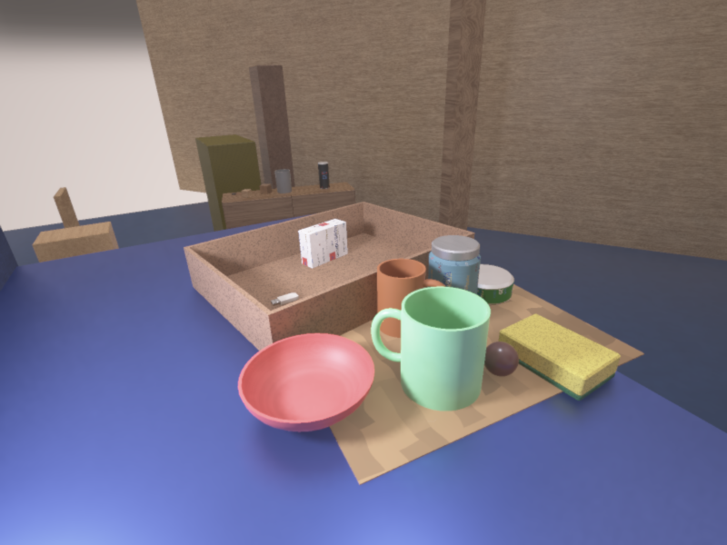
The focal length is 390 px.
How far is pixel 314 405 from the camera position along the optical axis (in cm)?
42.3

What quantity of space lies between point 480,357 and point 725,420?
1.69 meters

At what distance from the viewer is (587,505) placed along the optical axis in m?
0.32

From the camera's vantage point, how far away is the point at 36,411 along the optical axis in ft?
1.43

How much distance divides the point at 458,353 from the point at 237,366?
0.28 meters

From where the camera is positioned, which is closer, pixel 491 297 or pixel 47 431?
pixel 47 431

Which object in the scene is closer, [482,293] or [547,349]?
[547,349]

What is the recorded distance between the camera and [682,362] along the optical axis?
5.806 feet

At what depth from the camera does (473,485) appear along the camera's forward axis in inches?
13.38

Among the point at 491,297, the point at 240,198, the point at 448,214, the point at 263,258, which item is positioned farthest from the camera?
the point at 448,214

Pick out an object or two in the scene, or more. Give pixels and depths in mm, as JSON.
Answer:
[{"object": "mug", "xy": [437, 353], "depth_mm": 387}, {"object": "USB stick", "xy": [284, 299], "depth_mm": 627}, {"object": "sponge", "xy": [561, 355], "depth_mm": 444}, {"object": "ball", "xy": [501, 359], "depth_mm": 441}]

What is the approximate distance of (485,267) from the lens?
0.65 m

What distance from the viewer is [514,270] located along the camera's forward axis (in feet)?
8.83

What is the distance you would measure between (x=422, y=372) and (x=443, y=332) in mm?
57

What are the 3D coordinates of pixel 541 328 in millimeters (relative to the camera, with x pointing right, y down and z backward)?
(222, 70, -494)

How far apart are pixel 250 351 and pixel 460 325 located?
274mm

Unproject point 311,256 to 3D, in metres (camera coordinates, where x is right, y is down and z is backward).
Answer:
(-0.098, -0.030, -0.737)

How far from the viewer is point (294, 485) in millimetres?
345
